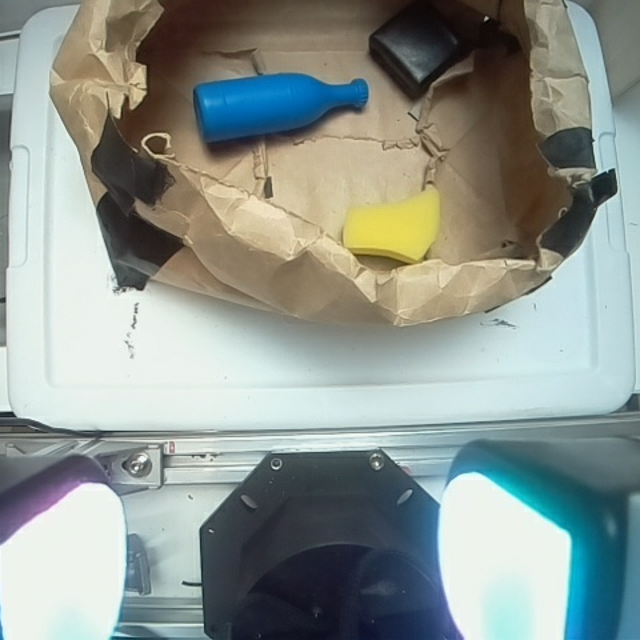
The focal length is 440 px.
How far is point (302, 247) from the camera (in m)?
0.17
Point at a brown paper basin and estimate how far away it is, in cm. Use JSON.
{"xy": [263, 227], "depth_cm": 16.8}
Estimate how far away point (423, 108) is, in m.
0.28
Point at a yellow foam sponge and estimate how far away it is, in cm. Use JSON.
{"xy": [394, 227], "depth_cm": 25.5}
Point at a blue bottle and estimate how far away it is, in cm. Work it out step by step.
Location: (278, 106)
Opposite edges: (278, 73), (286, 133)
Size in pixels = √((286 - 278)² + (133 - 73)²) = 61 px
True size ≈ 3.5 cm
Depth = focal length · true size / size in pixels = 440 · 3.5 / 61 = 25.2 cm
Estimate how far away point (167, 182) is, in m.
0.17
